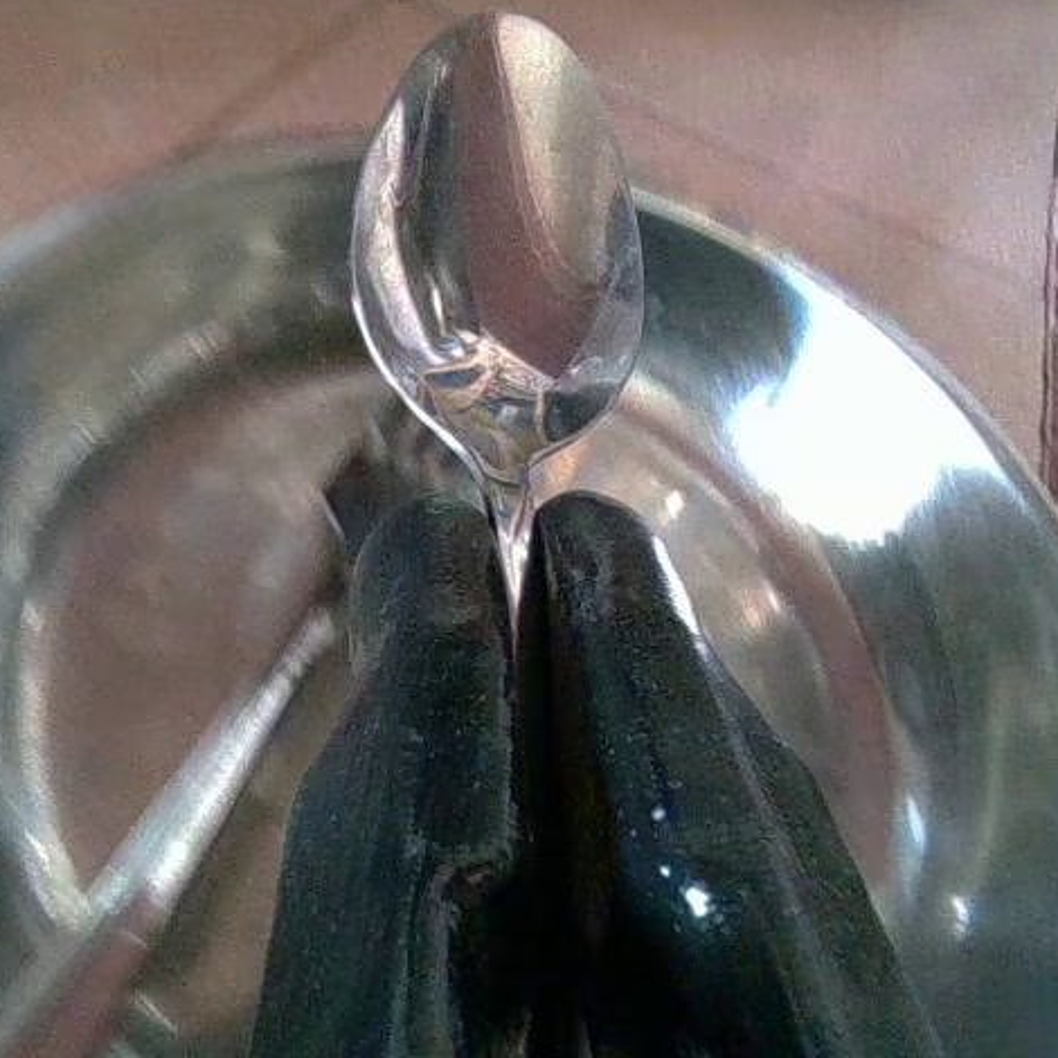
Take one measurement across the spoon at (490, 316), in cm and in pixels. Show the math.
True size ≈ 3.8 cm
Edge pixels: (360, 326), (643, 306)
Size in the image = √((643 − 360)² + (326 − 306)²) = 284 px
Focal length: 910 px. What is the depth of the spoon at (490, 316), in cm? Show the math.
Distance = focal length × true size ÷ size in the image = 910 × 3.8 ÷ 284 = 12.2 cm
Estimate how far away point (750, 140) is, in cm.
24.1
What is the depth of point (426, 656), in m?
0.068
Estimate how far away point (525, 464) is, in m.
0.118
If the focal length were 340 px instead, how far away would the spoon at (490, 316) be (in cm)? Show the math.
Distance = focal length × true size ÷ size in the image = 340 × 3.8 ÷ 284 = 4.5 cm
